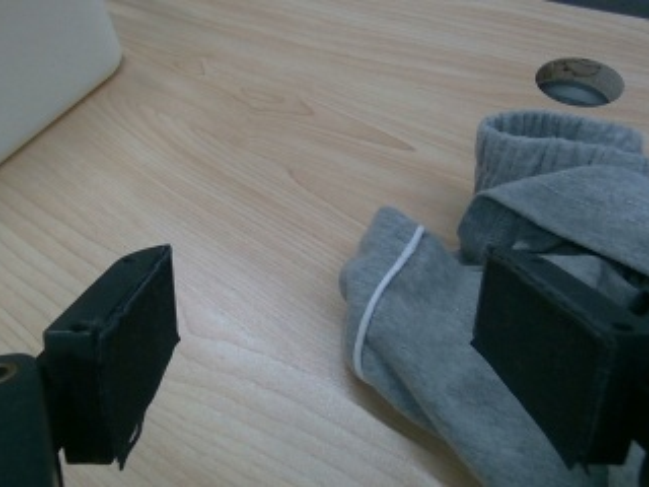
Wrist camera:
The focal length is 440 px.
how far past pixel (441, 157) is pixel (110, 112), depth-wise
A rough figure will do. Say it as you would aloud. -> five centimetres
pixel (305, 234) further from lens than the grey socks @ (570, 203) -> yes
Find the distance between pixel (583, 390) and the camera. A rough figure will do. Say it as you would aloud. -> seven centimetres
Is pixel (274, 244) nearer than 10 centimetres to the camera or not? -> no
